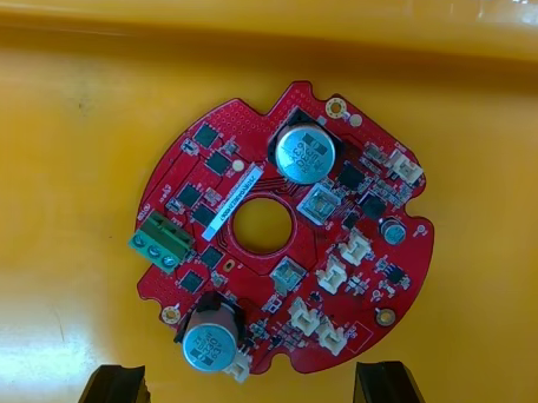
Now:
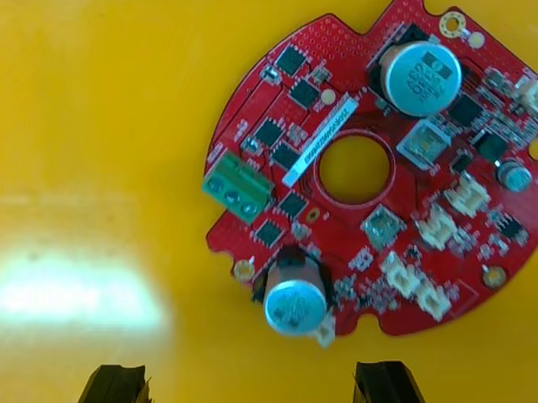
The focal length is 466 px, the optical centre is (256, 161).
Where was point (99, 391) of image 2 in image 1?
on the gripper
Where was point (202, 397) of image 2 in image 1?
out of view
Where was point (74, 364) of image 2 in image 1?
out of view
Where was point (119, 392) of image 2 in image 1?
on the gripper
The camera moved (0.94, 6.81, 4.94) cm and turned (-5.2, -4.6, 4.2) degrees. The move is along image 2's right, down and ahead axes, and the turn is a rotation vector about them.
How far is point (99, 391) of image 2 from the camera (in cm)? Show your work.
In image 1: it moves with the camera, so can't triangulate
Depth by eye: about 9.1 cm
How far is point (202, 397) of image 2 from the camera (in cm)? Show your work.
In image 1: out of view, so can't triangulate
Depth by eye: about 15.9 cm
